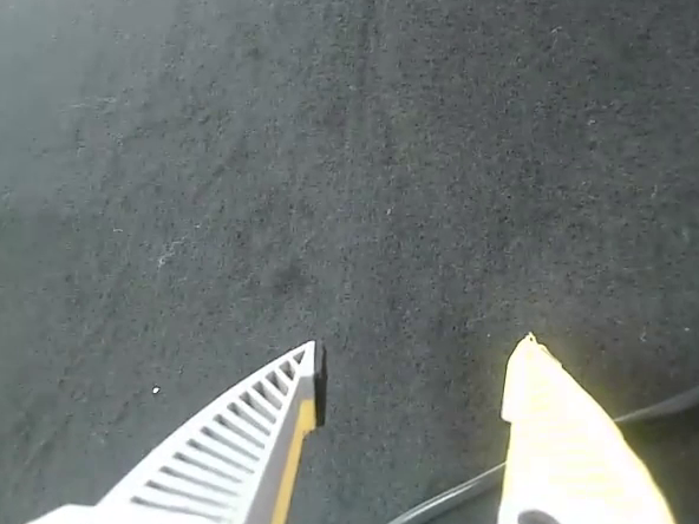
Find the real distance, not the image one, between the spot at (603, 90) and the spot at (379, 112).
[A] 1.9 cm
[B] 3.0 cm
[C] 7.6 cm
[D] 4.8 cm
C
What is the depth value of the spot at (379, 112)?
[A] 9.2 cm
[B] 20.1 cm
B
The spot at (603, 90) is how far from the camera?
[A] 10.7 cm
[B] 29.4 cm
[C] 17.7 cm
[D] 6.4 cm
C
The spot at (641, 111): more than 40 cm from the lens or not?
[A] Yes
[B] No
B
In the actual world, the spot at (622, 302) is how far from the spot at (86, 392)?
[A] 175.1 cm
[B] 82.8 cm
[C] 39.1 cm
[D] 18.5 cm
D
what's the real distance the spot at (641, 111) to the spot at (339, 419)
[A] 4.3 cm
[B] 24.1 cm
[C] 7.6 cm
[D] 13.6 cm
D
If I'm looking through this camera, how far away is the spot at (622, 302)?
[A] 15.3 cm
[B] 31.0 cm
A
